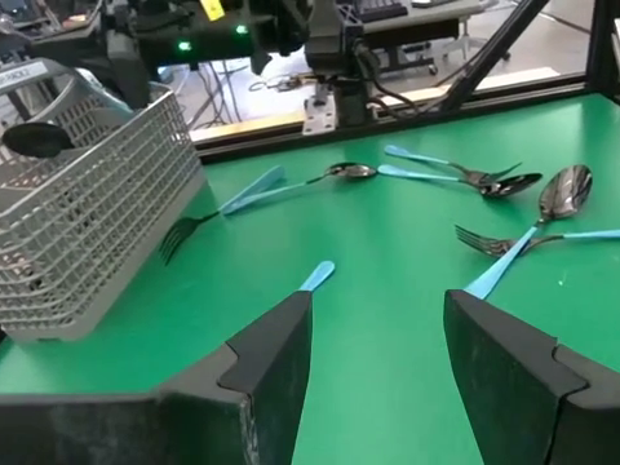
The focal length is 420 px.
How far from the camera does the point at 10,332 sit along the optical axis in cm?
40.4

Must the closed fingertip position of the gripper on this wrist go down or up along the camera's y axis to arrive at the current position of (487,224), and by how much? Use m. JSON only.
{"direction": "up", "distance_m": 0.028}

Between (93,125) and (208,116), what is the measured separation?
10.969ft

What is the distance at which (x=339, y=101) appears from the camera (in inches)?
24.55

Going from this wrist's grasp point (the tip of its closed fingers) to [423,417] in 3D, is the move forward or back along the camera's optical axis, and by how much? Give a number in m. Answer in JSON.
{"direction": "forward", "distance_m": 0.147}

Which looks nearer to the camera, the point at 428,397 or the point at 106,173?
the point at 428,397

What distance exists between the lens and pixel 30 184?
0.446 meters

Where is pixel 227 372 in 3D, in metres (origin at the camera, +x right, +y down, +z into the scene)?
(-0.012, 0.021, 0.064)

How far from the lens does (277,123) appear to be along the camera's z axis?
72.1 cm

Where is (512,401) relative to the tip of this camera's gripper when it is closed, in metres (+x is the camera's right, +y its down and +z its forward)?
(0.015, 0.009, -0.038)

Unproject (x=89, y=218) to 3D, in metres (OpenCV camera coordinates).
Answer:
(-0.198, -0.012, 0.398)

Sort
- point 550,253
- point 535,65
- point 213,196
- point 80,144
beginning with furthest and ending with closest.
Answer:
1. point 535,65
2. point 213,196
3. point 80,144
4. point 550,253

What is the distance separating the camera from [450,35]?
1.020m

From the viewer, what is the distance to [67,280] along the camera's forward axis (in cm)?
37.3

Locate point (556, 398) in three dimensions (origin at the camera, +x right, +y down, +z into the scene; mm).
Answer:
(36, 24, 57)

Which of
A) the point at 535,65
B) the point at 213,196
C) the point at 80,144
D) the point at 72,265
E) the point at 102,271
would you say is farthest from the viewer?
the point at 535,65

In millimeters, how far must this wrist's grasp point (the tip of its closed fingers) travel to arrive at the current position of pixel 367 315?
234

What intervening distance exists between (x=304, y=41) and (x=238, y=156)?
22.7cm

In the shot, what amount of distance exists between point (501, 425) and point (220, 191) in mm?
539

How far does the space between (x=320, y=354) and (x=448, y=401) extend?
0.099m

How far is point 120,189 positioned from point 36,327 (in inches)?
5.81

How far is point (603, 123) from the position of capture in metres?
0.496

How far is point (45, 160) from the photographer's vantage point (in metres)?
0.456

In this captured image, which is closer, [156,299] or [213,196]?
[156,299]

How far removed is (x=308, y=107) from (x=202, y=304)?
1.398 feet

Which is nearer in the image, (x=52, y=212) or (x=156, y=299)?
(x=52, y=212)

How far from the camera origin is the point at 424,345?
0.979 feet
